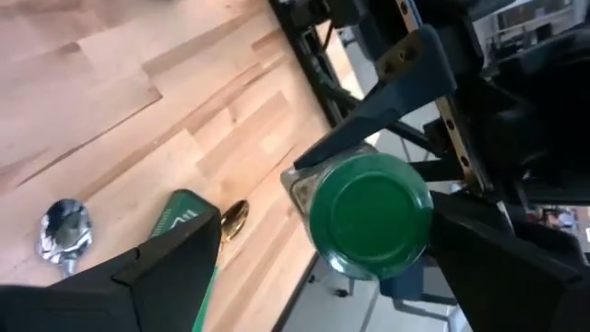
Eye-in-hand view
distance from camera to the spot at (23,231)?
roughly 0.257 m
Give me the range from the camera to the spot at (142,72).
roughly 0.347 m
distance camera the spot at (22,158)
roughly 0.261 m
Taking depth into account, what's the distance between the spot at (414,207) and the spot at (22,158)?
roughly 0.326 m
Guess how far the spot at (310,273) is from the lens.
roughly 0.538 m
